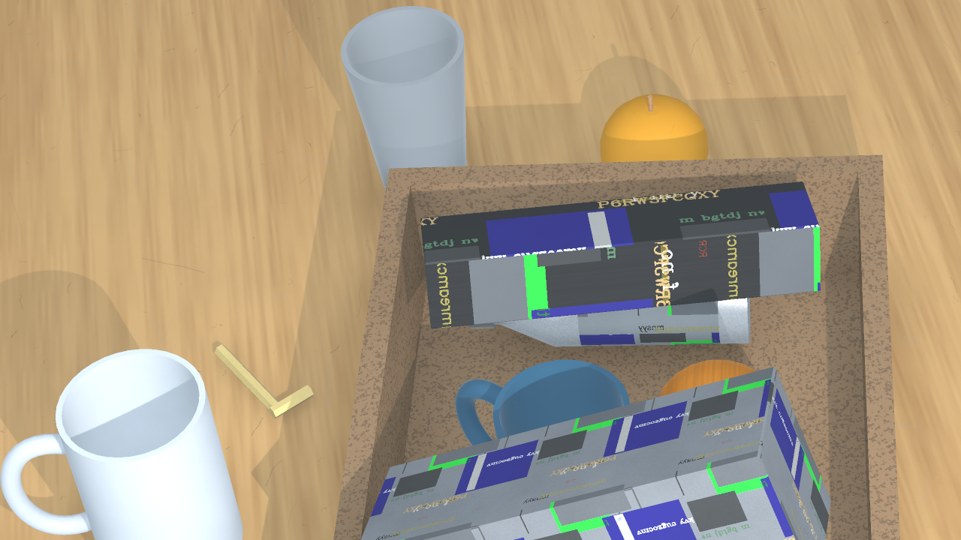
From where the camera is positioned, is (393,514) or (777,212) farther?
(777,212)

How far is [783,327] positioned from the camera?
1365 millimetres

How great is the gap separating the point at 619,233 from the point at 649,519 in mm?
222

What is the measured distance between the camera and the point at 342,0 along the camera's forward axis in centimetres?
160.5

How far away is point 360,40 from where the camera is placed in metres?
1.429

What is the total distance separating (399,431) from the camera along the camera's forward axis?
4.323ft

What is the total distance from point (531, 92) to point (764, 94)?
0.448 feet

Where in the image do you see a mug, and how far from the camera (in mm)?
(131, 424), 1296 mm

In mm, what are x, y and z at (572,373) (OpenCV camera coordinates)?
(44, 50, 1249)

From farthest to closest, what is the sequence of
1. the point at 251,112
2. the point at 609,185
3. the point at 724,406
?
the point at 251,112 > the point at 609,185 > the point at 724,406

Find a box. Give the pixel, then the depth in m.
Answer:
[621, 254], 1.279 m

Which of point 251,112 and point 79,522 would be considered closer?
point 79,522

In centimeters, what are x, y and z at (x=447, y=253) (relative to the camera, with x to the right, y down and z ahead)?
(-1.7, -0.8, 128.1)

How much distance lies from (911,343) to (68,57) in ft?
1.847

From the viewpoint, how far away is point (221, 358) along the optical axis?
4.572 feet

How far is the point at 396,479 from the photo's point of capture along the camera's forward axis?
1192 millimetres

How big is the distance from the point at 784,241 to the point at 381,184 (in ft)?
0.952

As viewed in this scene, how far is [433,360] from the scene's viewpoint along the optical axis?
1376mm

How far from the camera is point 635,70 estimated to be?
60.16 inches
